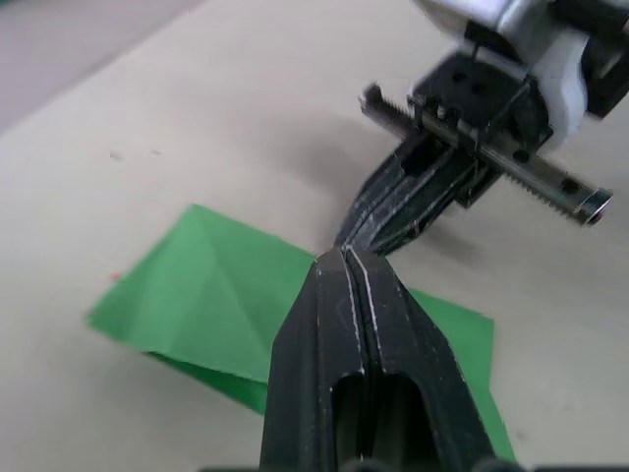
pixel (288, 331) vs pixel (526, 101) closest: Pixel (288, 331).
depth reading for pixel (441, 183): 16 centimeters.
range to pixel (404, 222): 16 centimeters.
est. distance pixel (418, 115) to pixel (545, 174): 6 centimeters.
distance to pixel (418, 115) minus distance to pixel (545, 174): 2 centimeters.
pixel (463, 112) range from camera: 15 centimeters.
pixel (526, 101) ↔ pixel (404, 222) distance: 7 centimeters.
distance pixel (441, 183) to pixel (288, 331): 11 centimeters.
